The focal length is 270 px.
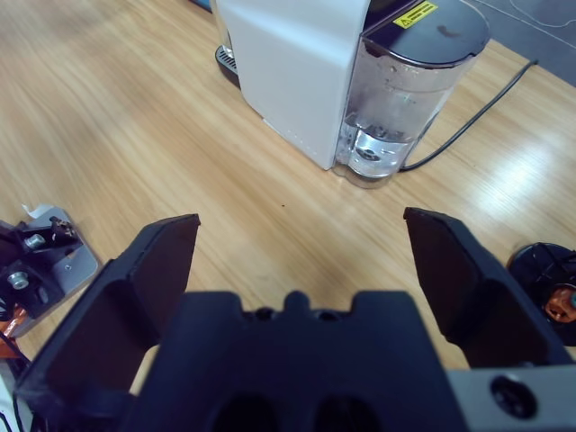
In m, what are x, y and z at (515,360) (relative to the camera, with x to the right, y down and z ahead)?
(0.054, 0.032, 0.064)

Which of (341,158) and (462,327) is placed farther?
(341,158)

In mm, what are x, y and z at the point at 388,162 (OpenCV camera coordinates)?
(102, -73, 293)

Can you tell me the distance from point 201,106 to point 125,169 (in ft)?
0.457

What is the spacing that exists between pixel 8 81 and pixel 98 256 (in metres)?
0.397

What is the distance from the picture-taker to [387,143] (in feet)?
0.872

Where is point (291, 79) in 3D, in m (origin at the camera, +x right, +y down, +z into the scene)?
(-0.004, -0.154, 0.276)

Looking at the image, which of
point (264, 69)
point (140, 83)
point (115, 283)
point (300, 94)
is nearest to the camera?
point (115, 283)

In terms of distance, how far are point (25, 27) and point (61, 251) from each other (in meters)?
0.542

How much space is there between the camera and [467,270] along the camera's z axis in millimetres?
78

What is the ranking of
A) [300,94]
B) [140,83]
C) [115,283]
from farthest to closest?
[140,83], [300,94], [115,283]

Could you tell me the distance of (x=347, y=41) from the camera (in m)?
0.202

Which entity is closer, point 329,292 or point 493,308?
point 493,308

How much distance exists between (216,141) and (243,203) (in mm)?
107

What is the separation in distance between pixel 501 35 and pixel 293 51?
2.255 m

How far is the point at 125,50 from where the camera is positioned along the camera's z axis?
444mm

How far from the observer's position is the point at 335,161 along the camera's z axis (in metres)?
0.331

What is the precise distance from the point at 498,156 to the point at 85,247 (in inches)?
20.63

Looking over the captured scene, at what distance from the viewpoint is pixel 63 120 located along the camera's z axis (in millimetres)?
381

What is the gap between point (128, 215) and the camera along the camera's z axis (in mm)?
319

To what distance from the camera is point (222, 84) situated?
41.2 cm

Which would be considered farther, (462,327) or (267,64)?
(267,64)

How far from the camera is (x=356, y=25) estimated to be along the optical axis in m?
0.191
